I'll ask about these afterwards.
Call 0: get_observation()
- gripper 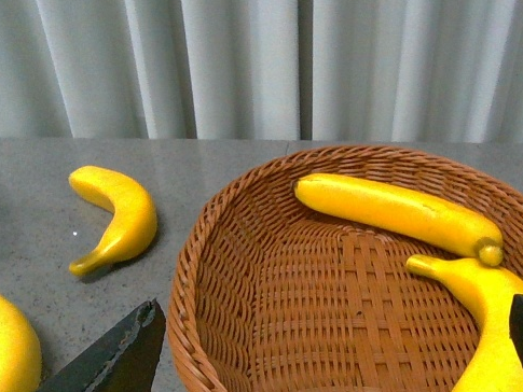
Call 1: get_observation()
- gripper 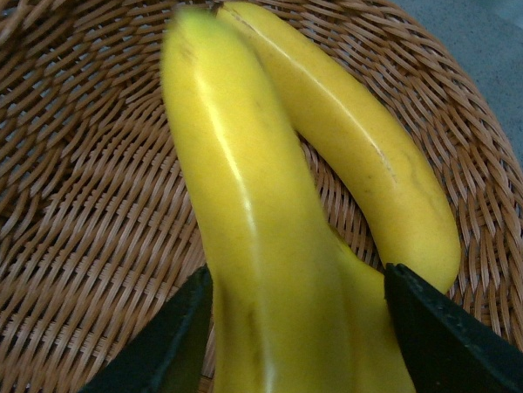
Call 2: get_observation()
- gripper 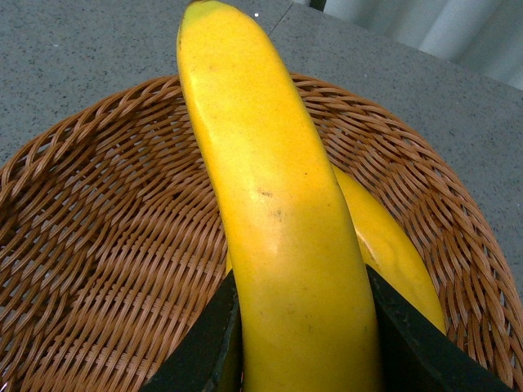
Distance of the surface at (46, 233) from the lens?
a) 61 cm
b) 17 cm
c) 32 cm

b

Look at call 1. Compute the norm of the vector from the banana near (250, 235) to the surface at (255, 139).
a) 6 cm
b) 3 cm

b

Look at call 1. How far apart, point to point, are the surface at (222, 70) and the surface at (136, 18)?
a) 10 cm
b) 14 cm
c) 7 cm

a

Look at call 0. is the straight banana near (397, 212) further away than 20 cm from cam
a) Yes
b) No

a

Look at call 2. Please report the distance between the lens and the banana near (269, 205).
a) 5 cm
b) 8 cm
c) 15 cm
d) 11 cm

b

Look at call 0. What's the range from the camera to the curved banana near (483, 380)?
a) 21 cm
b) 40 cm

a

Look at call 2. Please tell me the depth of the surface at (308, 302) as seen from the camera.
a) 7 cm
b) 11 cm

a

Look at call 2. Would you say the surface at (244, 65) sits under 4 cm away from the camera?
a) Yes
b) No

b

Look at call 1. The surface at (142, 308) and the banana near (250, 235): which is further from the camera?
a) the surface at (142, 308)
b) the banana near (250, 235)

a

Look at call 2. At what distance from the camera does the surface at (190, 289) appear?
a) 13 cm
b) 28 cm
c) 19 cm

c

